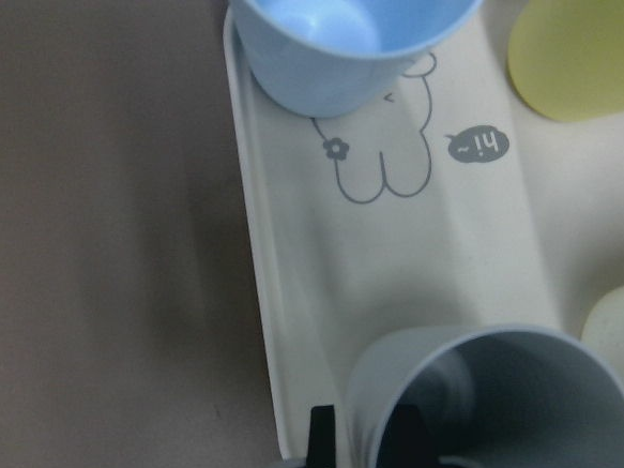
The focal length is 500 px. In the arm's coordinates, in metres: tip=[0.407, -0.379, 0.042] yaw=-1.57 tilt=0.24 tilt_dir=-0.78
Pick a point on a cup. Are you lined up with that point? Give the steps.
Cup: pixel (321, 58)
Where the gripper would land: (364, 437)
Error right in the image: about -0.019 m
Error up in the image: about 0.105 m
Image right, in the arm's axes = (cos(yaw), sin(yaw)) = (cos(-1.57), sin(-1.57)) = (0.001, -1.000)
Image up, in the arm's axes = (-sin(yaw), cos(yaw)) = (1.000, 0.001)
Move = error right * image right + error up * image up = -0.019 * (0.001, -1.000) + 0.105 * (1.000, 0.001) = (0.105, 0.019) m
Goal = tip + move = (0.407, -0.379) + (0.105, 0.019) = (0.512, -0.360) m
Distance to move = sqrt(0.105^2 + 0.019^2) = 0.107 m
Lined up (within 0.02 m)? 0.107 >= 0.02, so no
